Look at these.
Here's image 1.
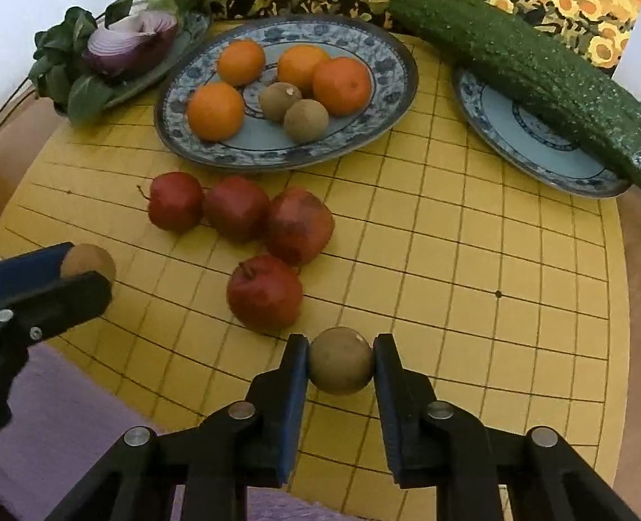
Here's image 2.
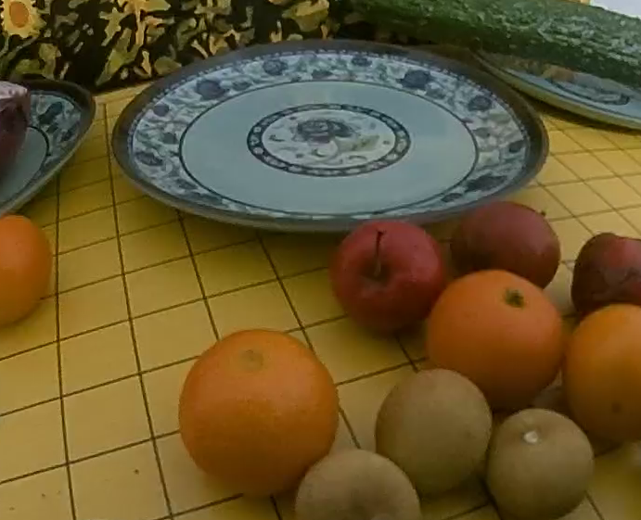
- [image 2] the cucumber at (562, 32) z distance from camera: 27 centimetres.
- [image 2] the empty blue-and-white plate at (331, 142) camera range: 24 centimetres.
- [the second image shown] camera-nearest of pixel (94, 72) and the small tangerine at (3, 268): The small tangerine at (3, 268).
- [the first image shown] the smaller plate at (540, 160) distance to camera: 17 centimetres.
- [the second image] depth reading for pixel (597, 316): 13 centimetres.
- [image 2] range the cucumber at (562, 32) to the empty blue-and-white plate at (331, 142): 15 centimetres.
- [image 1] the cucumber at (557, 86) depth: 15 centimetres.
